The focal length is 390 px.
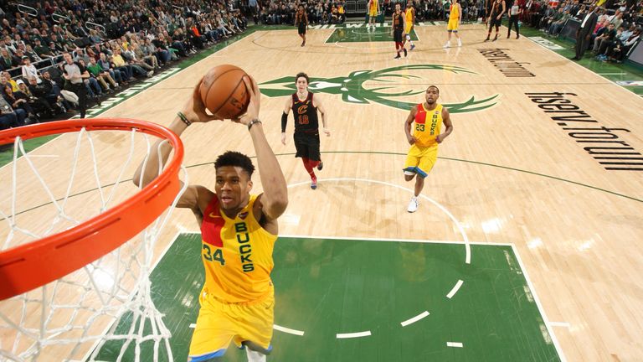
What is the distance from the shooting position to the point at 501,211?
5.21 meters

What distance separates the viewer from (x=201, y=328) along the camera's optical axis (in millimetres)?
2498

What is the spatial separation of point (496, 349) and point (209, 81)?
3.11 metres

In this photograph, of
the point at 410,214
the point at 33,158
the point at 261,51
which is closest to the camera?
the point at 410,214

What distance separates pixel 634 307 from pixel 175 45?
15.4m

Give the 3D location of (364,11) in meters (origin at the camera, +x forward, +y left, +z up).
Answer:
(23.03, -2.54, 9.98)

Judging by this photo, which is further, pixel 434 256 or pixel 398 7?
pixel 398 7

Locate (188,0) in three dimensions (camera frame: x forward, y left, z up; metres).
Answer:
(22.69, 7.69, 10.46)

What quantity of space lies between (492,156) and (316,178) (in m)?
3.10

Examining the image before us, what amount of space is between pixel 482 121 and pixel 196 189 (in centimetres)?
723

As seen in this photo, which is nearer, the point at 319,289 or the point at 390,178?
the point at 319,289

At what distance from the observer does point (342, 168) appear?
21.2ft

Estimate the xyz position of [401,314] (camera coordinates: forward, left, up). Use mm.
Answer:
(3684, -753, -1257)

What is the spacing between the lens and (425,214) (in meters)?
5.21

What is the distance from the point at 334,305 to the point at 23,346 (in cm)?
285

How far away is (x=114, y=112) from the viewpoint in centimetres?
948

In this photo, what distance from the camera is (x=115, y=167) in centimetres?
678

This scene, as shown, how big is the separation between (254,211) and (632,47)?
46.8 ft

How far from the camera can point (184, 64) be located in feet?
46.8

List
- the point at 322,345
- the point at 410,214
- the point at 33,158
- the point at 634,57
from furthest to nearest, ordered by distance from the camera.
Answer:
the point at 634,57
the point at 33,158
the point at 410,214
the point at 322,345

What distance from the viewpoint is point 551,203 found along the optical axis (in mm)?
5375

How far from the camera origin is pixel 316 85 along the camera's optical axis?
1099 cm

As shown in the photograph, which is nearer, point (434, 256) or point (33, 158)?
point (434, 256)
